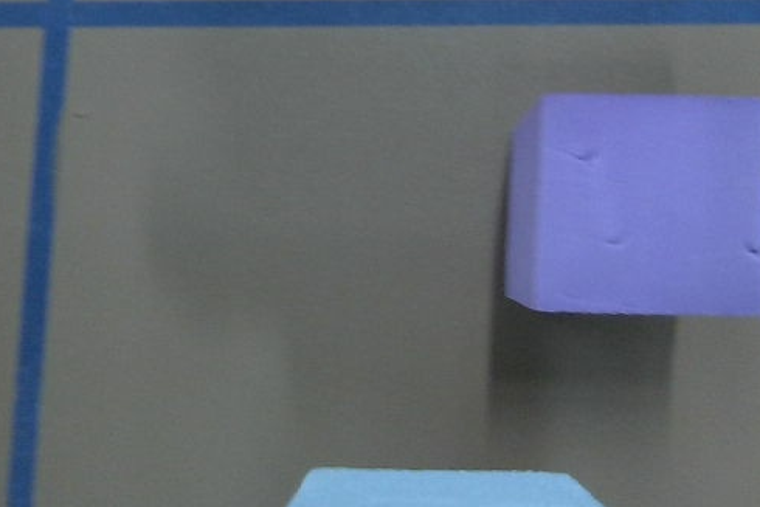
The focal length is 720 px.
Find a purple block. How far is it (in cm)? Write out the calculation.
Pixel: (636, 210)
Edges: (635, 313), (639, 95)
Span in pixels = √((639 - 635)² + (313 - 95)²) = 218 px
Physical span ≈ 5.9 cm
Distance = focal length × physical span / span in pixels = 720 × 5.9 / 218 = 19.5 cm
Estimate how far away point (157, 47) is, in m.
0.26
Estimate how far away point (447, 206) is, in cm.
25.4
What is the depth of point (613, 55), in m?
0.26
